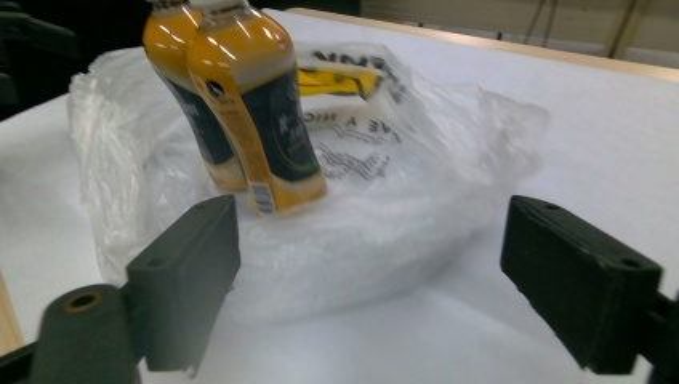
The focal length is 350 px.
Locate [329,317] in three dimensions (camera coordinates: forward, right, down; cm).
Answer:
(20.4, -0.6, 7.4)

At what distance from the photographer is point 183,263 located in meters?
0.069

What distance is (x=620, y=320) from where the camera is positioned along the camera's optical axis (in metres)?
0.066

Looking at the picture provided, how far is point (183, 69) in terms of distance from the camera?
20.6cm

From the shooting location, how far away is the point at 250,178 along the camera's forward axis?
0.743ft

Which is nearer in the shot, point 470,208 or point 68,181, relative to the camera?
point 470,208

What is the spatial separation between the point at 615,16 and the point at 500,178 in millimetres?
1362

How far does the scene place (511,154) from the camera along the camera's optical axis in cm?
27.7

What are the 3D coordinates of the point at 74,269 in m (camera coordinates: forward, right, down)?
(0.261, -0.200, 0.059)

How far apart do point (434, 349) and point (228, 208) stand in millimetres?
143

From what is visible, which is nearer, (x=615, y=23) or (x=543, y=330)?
(x=543, y=330)

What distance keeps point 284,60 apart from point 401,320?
0.156m

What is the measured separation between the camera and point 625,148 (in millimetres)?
266

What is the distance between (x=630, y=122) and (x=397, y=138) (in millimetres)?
191

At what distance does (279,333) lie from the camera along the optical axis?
202mm

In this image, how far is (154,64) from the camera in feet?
0.705

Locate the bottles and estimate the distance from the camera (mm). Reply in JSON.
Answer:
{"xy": [242, 112], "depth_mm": 188}

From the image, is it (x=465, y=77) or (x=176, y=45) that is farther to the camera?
(x=465, y=77)
